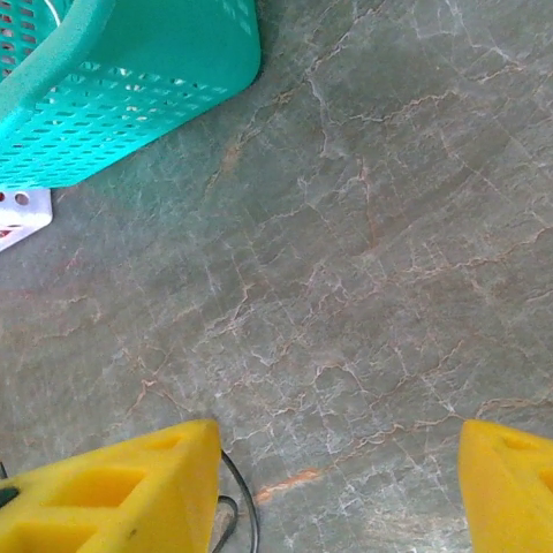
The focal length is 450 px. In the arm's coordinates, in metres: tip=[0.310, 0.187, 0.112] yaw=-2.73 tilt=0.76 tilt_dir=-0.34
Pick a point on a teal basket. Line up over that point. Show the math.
Teal basket: pixel (76, 86)
Where the gripper would land: (479, 372)
Offset right in the picture ≈ -0.123 m
Offset up in the picture ≈ 0.108 m
Picture right, in the arm's axes = (cos(yaw), sin(yaw)) = (cos(-2.73), sin(-2.73)) = (-0.916, -0.400)
Picture up, in the arm's axes = (-sin(yaw), cos(yaw)) = (0.400, -0.916)
Move = offset right × picture right + offset up × picture up = -0.123 × (-0.916, -0.400) + 0.108 × (0.400, -0.916) = (0.156, -0.050) m
Goal = tip + move = (0.310, 0.187) + (0.156, -0.050) = (0.466, 0.137) m
Length of the move = √(0.156² + (-0.050)²) = 0.164 m
Lined up before the move (within 0.02 m)? 0.164 ≥ 0.02, so no
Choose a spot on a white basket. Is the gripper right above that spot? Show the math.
White basket: pixel (0, 218)
Where the gripper would land: (479, 372)
Offset right in the picture ≈ -0.317 m
Offset up in the picture ≈ 0.081 m
Picture right, in the arm's axes = (cos(yaw), sin(yaw)) = (cos(-2.73), sin(-2.73)) = (-0.916, -0.400)
Picture up, in the arm's axes = (-sin(yaw), cos(yaw)) = (0.400, -0.916)
Move = offset right × picture right + offset up × picture up = -0.317 × (-0.916, -0.400) + 0.081 × (0.400, -0.916) = (0.323, 0.053) m
Goal = tip + move = (0.310, 0.187) + (0.323, 0.053) = (0.633, 0.240) m
Length of the move = √(0.323² + 0.053²) = 0.327 m
Lined up (within 0.02 m)? 0.327 ≥ 0.02, so no
